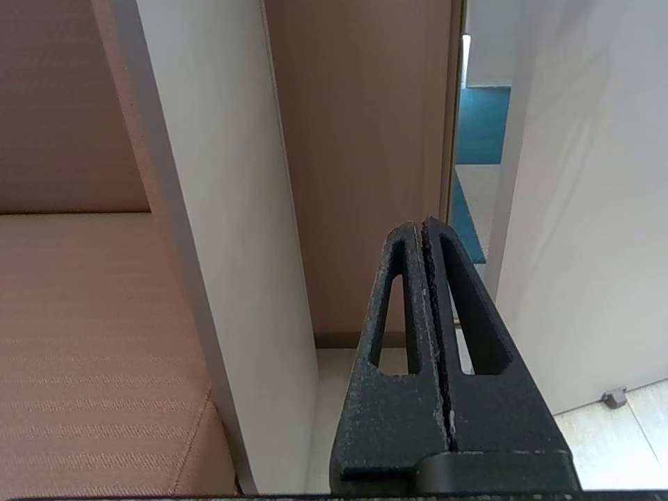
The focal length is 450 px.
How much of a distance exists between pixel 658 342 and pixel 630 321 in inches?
4.84

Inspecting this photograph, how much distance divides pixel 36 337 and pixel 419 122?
65.4cm

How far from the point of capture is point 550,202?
1.923ft

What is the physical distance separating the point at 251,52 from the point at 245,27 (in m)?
0.030

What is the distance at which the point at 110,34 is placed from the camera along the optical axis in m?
0.349

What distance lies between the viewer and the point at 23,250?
0.758m

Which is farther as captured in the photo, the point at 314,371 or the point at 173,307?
the point at 314,371

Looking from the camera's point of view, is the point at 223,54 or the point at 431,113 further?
the point at 431,113

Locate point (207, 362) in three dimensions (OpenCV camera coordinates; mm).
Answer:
(-125, 113, 466)

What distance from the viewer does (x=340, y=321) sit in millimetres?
1078

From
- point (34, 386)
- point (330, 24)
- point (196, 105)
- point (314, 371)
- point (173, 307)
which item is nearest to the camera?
point (196, 105)

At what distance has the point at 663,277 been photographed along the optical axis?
2.309 feet

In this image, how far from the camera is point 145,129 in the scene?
1.211 feet

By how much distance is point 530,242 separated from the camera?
2.026 feet

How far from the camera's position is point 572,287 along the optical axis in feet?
2.217

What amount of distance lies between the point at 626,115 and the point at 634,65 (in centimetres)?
6.0

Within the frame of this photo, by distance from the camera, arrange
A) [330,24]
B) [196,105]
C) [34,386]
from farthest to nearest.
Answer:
[330,24] > [34,386] > [196,105]

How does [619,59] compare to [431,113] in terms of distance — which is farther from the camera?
[431,113]

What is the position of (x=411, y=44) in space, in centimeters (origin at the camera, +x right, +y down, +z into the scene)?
(12.9, -34.0, 73.5)

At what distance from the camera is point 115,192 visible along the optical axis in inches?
32.98

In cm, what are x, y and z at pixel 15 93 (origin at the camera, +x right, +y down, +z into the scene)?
(-47.7, -23.7, 72.9)

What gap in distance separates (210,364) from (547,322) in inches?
20.95

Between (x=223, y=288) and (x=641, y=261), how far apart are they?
2.089 ft
